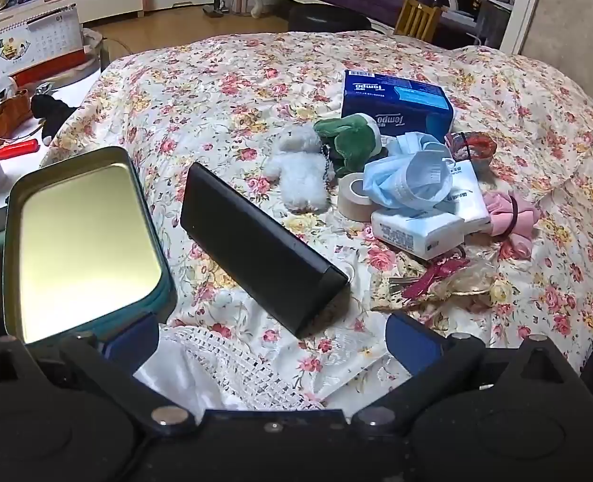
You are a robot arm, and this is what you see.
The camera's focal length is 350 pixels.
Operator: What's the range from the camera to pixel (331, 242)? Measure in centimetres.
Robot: roughly 31.4 centimetres
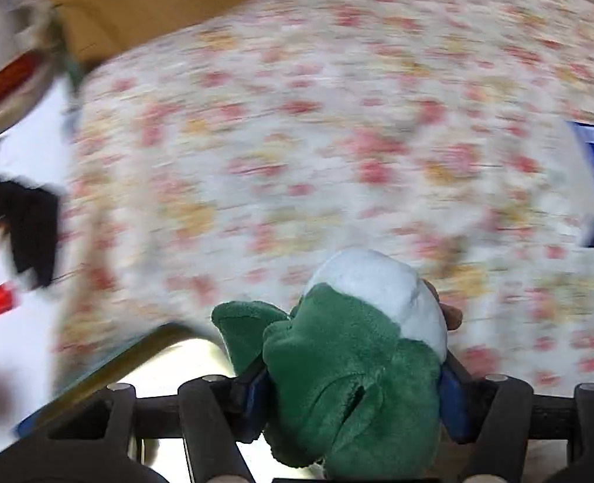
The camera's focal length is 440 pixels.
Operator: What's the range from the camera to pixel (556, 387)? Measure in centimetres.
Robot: roughly 24.0 centimetres
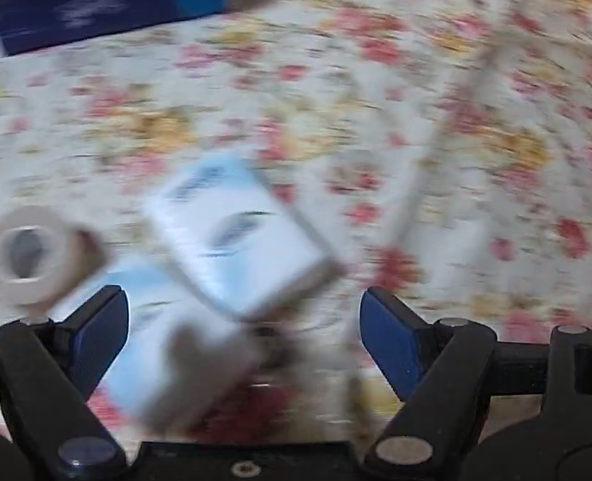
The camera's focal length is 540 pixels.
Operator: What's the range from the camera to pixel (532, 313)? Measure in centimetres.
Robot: roughly 25.0 centimetres
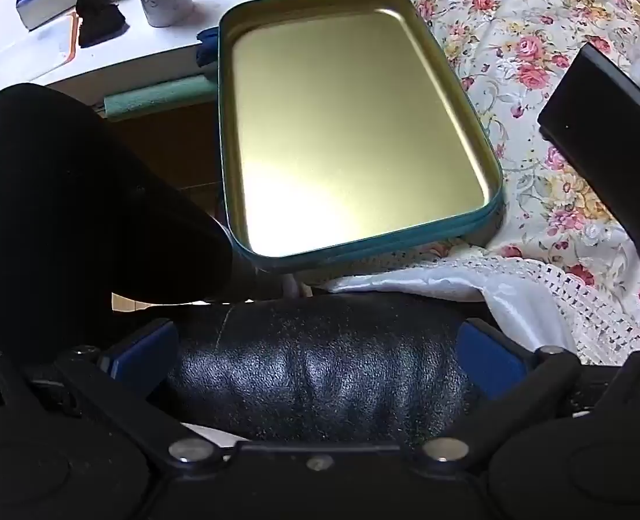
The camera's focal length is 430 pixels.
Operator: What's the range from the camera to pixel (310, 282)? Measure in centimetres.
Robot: roughly 30.3 centimetres
